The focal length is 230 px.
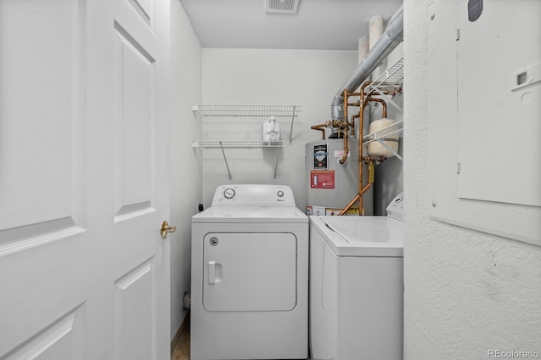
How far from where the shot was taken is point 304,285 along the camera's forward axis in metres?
1.57

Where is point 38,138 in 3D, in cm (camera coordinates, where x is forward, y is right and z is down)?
(46, -46, -8)

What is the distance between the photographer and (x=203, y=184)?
2.48 m

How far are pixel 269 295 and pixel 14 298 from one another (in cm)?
135

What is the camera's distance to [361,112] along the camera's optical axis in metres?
1.75

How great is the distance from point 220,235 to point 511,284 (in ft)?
4.55

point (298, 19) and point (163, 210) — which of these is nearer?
point (163, 210)

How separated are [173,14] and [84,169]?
1628 mm

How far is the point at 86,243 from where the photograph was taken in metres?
0.57

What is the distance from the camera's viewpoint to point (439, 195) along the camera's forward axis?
66 centimetres

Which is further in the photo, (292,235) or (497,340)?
(292,235)

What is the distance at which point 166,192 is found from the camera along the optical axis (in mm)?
1068

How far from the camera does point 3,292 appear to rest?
1.27 feet

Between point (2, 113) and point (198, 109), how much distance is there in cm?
187

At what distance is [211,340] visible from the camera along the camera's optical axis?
1558 mm

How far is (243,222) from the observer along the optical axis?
5.16 feet

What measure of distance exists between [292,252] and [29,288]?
1315 millimetres

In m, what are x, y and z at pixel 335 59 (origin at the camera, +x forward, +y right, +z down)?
(2.51, 0.70, -1.30)

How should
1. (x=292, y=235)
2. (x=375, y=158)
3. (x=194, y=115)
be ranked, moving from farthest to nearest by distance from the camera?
(x=194, y=115) > (x=375, y=158) > (x=292, y=235)

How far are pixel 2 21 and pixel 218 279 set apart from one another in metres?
1.49

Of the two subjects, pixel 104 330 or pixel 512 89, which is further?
pixel 104 330

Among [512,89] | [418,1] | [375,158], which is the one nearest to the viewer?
[512,89]

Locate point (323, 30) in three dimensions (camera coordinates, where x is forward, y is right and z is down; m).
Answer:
(2.17, 0.49, -1.39)
